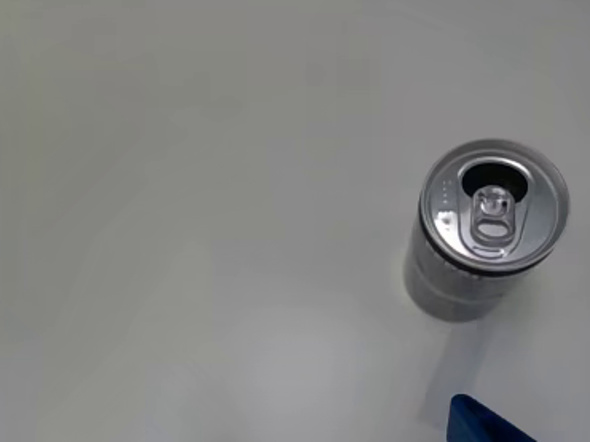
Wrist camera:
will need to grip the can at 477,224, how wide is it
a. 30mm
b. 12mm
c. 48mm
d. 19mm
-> c
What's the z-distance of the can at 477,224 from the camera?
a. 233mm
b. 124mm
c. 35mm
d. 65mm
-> a
